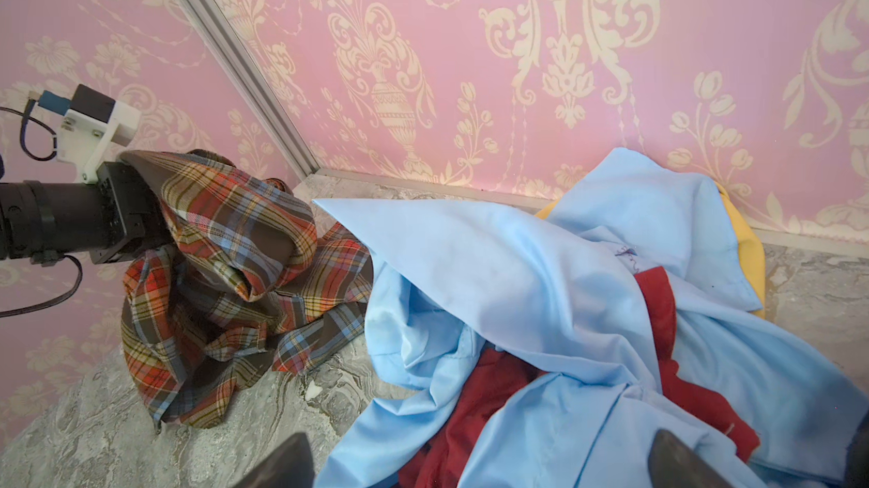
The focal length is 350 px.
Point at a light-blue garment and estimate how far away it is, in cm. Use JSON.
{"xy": [483, 271], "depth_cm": 22.3}
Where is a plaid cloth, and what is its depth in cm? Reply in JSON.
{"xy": [203, 289], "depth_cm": 36.5}
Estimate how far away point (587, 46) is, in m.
0.34
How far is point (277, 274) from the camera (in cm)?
31.5
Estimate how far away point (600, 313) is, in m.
0.24
